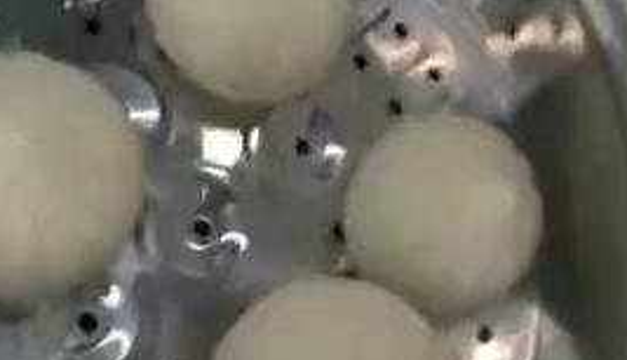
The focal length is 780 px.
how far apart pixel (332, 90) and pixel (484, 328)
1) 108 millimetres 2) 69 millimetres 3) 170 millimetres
1
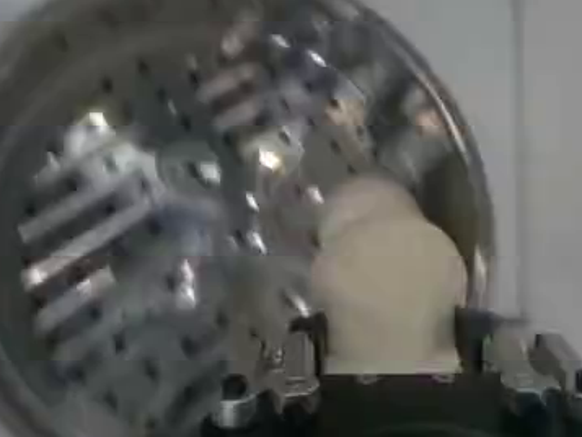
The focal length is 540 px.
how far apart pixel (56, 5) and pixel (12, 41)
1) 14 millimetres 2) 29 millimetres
2
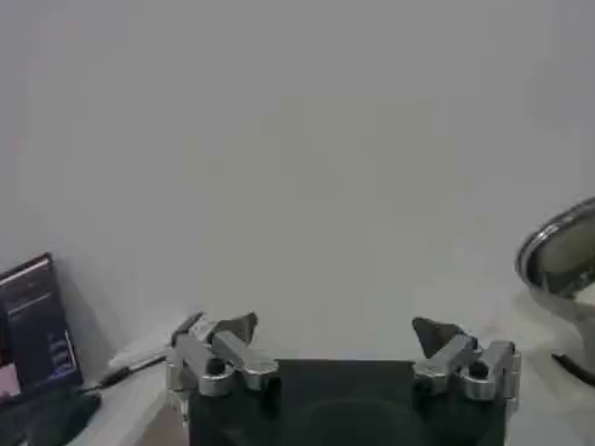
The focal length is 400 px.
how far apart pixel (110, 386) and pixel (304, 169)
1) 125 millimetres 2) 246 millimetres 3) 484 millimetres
3
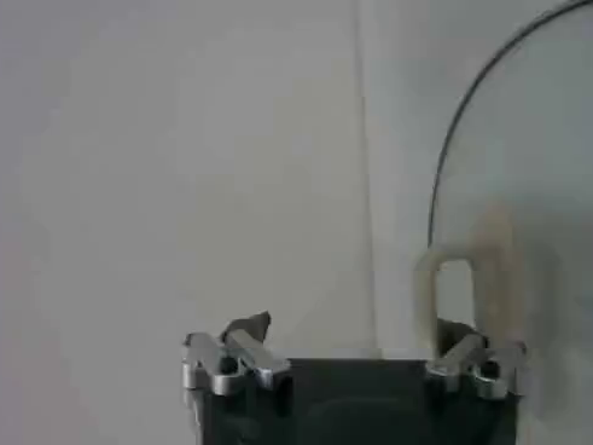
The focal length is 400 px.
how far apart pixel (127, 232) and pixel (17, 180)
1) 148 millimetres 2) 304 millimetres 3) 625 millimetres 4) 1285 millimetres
1
